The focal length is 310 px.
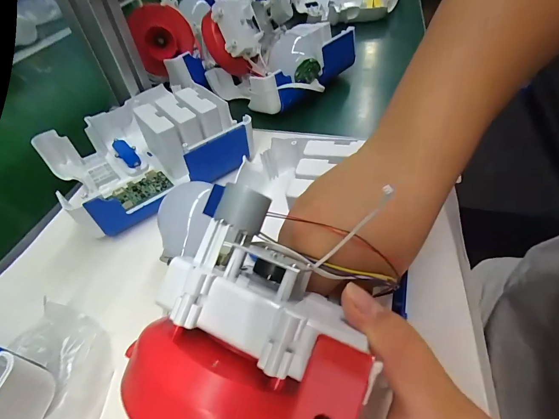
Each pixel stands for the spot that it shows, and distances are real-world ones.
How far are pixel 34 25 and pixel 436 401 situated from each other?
0.972 meters

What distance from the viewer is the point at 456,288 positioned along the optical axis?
23.5 centimetres

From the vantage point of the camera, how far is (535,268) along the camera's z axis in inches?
9.05

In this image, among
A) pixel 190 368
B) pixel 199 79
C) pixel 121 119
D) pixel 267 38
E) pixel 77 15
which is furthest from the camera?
pixel 199 79

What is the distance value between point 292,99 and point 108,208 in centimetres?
24.7

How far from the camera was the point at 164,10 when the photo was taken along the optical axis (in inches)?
16.63

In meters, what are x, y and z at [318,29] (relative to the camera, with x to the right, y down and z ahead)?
(0.053, -0.244, 0.422)

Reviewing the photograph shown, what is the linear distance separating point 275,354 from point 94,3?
1.187 ft

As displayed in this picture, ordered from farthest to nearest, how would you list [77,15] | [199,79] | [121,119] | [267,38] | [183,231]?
[199,79], [267,38], [121,119], [77,15], [183,231]

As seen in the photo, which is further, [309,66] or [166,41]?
[166,41]

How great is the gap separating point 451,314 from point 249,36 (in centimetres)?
37.0

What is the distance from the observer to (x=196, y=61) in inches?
17.33

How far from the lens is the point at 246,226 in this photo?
14.3 cm

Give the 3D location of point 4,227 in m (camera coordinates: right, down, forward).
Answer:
(-0.549, 0.035, 0.623)

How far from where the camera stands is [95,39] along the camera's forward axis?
0.321 meters

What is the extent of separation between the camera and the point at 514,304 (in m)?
0.255

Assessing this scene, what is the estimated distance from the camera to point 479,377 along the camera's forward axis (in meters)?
0.211

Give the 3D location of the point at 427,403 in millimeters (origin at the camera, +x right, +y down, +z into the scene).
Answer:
(51, 67, 108)

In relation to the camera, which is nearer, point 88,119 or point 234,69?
point 88,119

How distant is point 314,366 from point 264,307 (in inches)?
1.31

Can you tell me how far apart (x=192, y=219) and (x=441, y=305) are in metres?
0.204

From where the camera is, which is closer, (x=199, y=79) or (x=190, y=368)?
(x=190, y=368)

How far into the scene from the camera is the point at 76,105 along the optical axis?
0.847m
